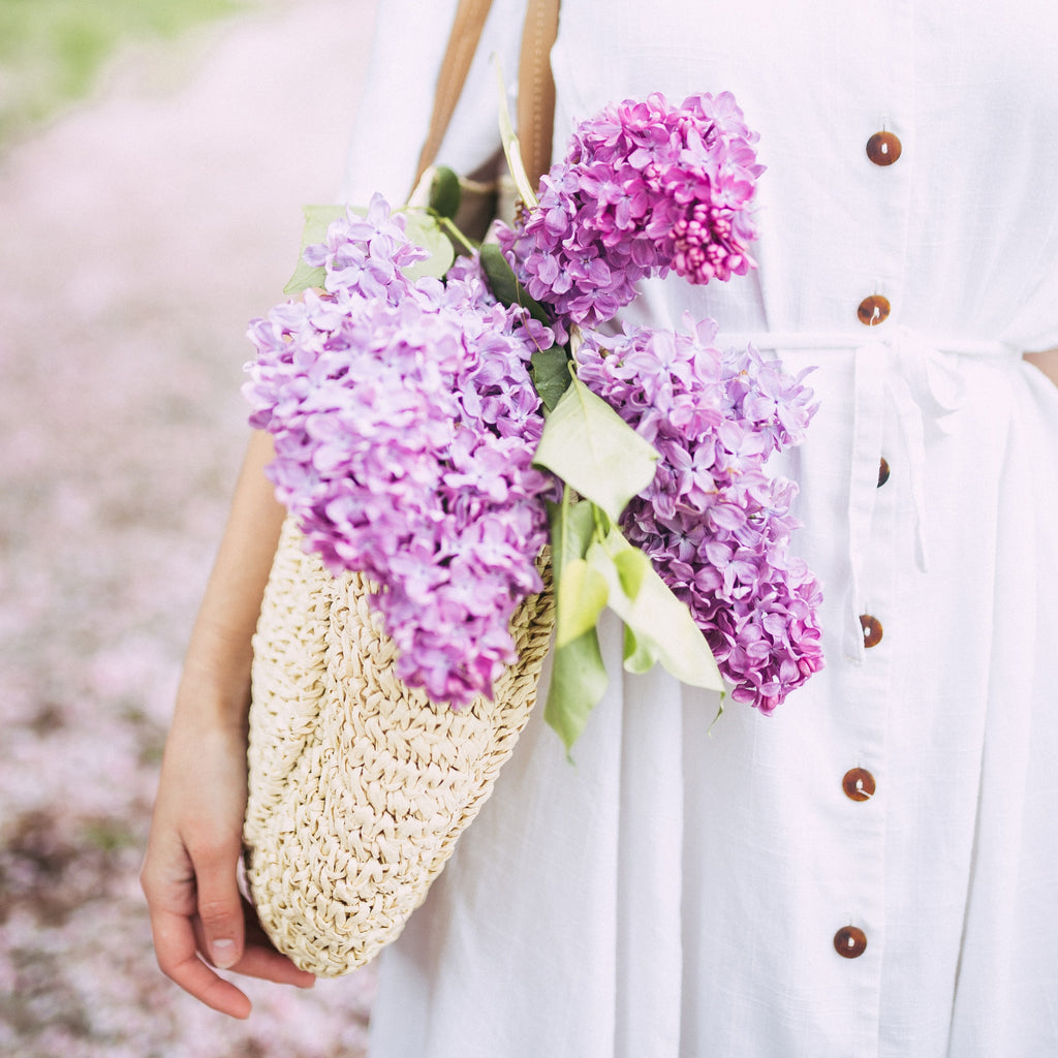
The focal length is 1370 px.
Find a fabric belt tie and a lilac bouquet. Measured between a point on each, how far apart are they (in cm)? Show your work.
Fabric belt tie: at (915, 414), depth ~ 72.7 cm
Lilac bouquet: at (553, 422), depth ~ 61.4 cm
Offset in the image plane ~ 19.6 cm
Depth offset = 72.7 - 61.4 = 11.3 cm
Total distance = sqrt(offset in the image plane**2 + depth offset**2) = sqrt(19.6**2 + 11.3**2) = 22.6 cm
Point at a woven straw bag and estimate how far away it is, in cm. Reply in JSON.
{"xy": [361, 763], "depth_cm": 67.7}
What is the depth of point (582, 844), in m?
0.763
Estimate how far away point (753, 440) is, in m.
0.647
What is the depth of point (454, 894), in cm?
81.2
